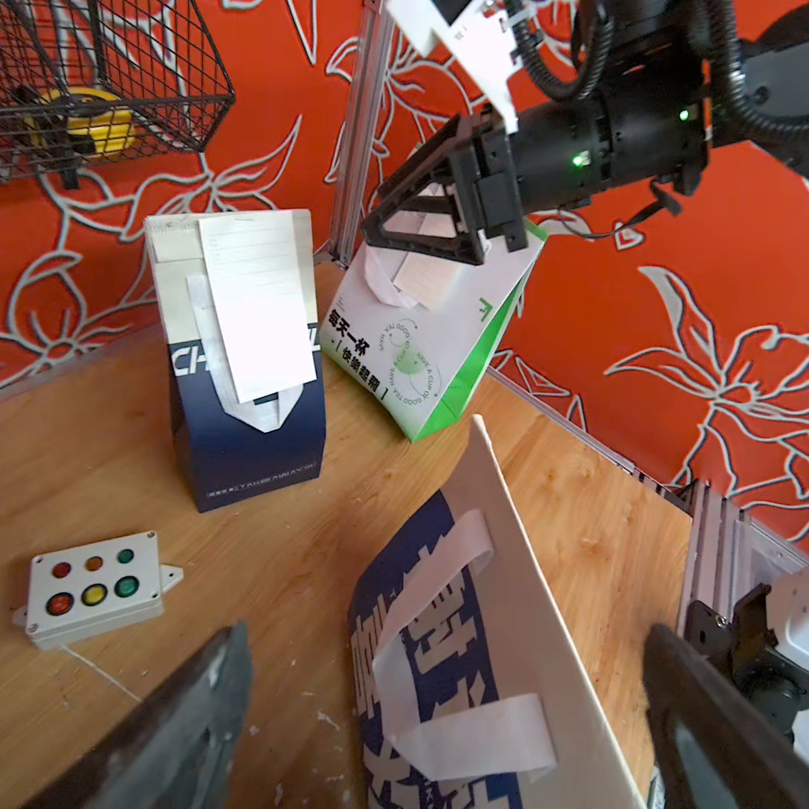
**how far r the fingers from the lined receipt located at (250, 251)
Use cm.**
About 34.0 cm.

